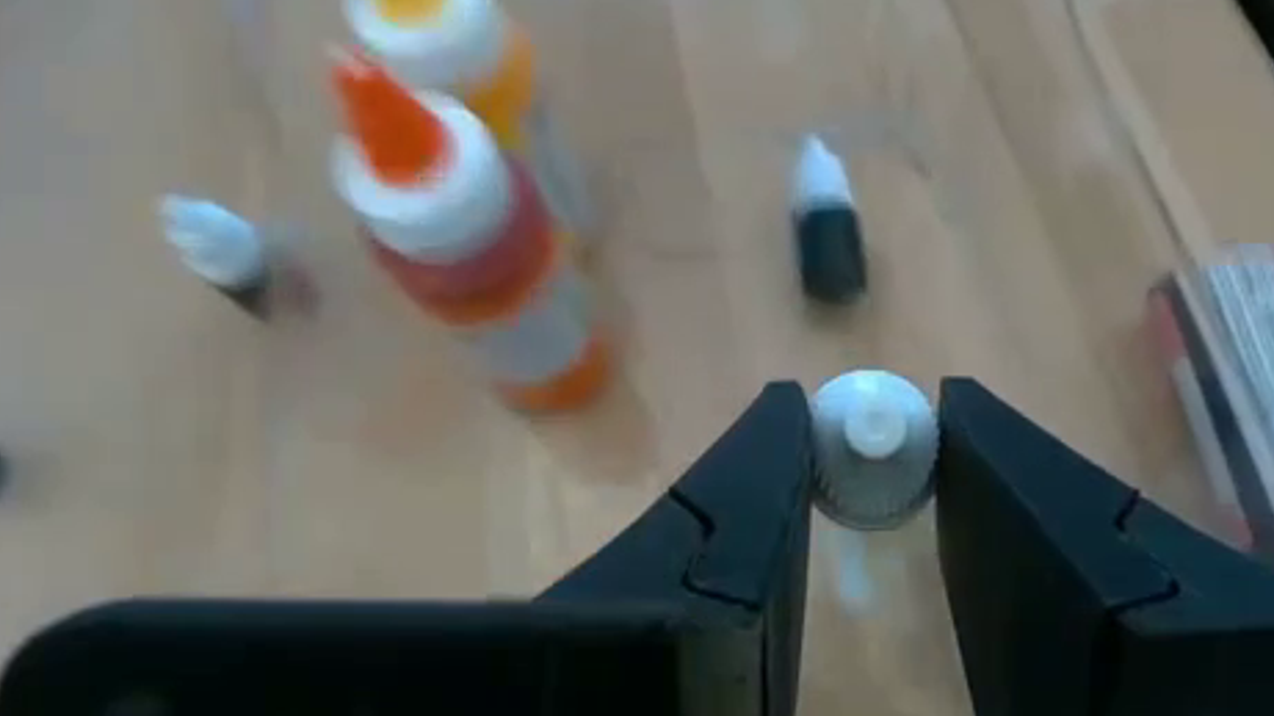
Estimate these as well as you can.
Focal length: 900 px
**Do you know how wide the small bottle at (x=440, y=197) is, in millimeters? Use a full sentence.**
The width across the small bottle at (x=440, y=197) works out to 32 millimetres.

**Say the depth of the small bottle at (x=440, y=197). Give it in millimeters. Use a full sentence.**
As far as I can tell, the small bottle at (x=440, y=197) is 159 millimetres from the camera.

